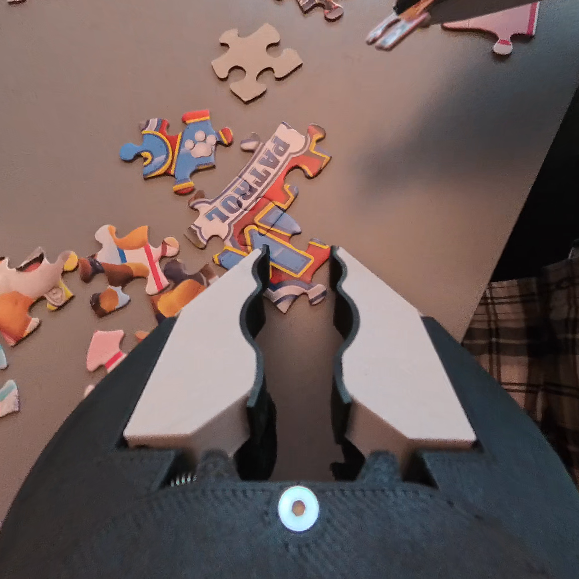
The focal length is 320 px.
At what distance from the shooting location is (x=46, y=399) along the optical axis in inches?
6.10

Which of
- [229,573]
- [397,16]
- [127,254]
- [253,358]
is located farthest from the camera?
[127,254]

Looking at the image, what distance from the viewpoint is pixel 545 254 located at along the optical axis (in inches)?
9.87

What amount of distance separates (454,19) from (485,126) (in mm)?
64

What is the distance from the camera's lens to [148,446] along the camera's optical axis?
2.52 inches

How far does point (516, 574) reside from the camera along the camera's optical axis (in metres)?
0.042

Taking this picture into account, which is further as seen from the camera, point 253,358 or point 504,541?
point 253,358

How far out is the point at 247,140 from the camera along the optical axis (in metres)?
0.167

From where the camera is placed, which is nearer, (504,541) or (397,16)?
(504,541)

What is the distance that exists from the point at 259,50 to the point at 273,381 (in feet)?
0.572

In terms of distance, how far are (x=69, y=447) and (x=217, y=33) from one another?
0.686ft

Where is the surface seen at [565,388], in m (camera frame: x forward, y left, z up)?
(0.209, -0.185, -0.066)

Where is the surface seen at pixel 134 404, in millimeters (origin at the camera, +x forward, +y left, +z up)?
(71, 33, -25)

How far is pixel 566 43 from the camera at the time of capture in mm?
160

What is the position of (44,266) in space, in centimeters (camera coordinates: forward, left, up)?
(16.5, 12.1, 1.1)

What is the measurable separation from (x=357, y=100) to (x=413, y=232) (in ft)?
0.251

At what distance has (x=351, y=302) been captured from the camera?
99 millimetres

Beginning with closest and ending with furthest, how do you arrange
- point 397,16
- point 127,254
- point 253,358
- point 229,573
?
1. point 229,573
2. point 253,358
3. point 397,16
4. point 127,254

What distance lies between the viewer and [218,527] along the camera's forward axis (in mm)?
48

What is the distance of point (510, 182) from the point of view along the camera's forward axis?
0.152 meters

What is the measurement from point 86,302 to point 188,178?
0.079 m

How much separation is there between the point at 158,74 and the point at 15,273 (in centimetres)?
12.9
